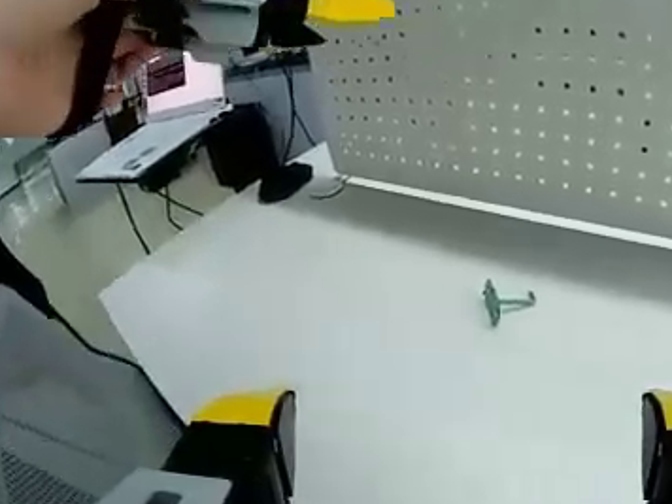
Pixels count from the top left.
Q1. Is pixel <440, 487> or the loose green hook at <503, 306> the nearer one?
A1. pixel <440, 487>

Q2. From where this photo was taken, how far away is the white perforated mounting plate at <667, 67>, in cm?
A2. 20.7 centimetres

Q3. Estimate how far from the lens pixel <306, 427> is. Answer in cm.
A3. 27.4 centimetres

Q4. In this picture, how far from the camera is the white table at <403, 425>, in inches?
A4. 10.0 inches

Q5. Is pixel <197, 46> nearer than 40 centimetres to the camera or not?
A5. yes

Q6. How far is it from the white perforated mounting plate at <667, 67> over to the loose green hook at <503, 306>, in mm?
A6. 248 millimetres

